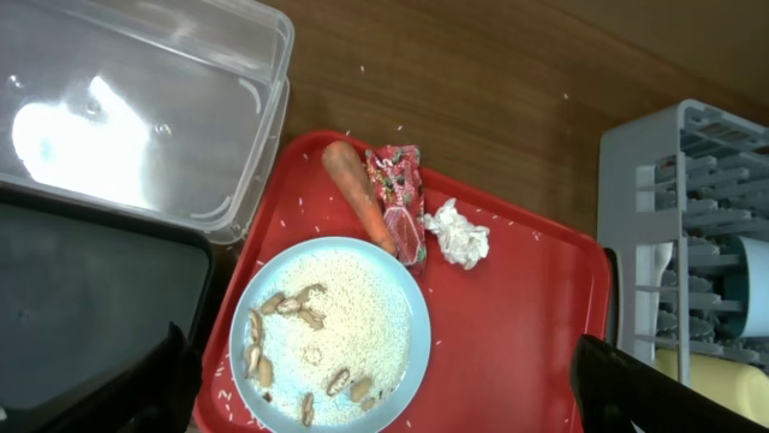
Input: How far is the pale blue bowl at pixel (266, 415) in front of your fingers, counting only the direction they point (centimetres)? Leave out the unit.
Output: 15
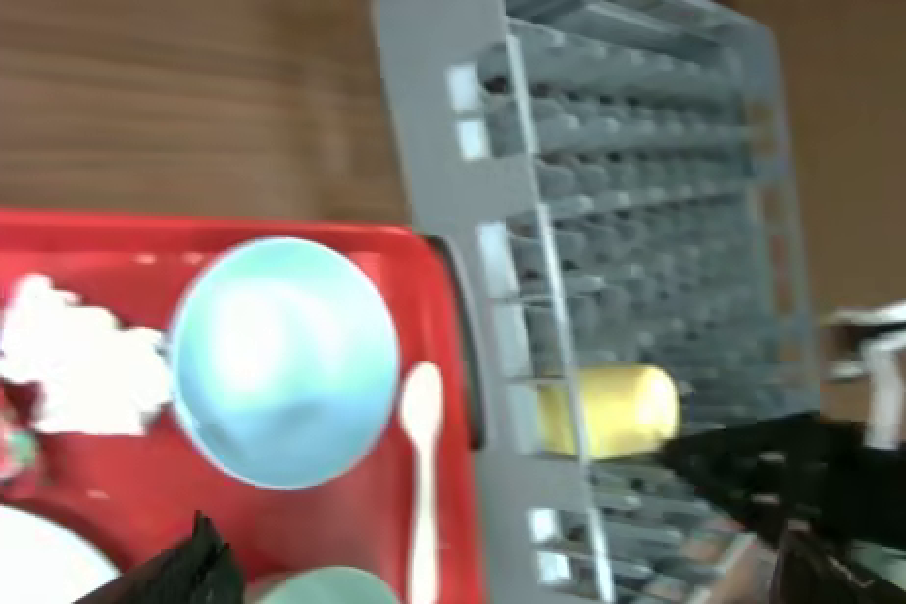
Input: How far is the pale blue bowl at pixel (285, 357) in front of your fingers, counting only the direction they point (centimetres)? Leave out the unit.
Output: 23
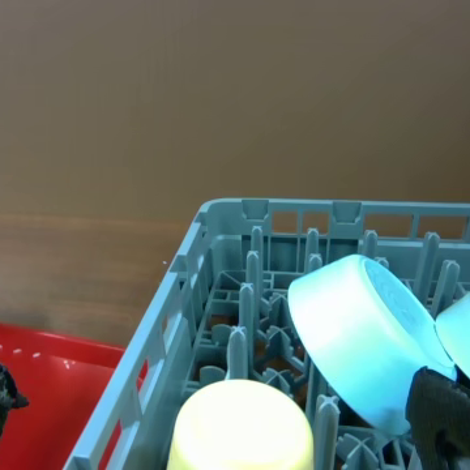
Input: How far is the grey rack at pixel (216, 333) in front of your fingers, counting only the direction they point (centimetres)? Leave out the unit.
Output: 23
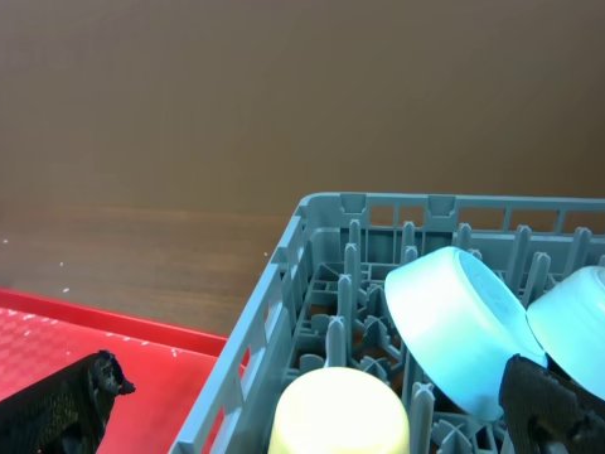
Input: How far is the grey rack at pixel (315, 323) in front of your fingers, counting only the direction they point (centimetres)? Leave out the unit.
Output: 23
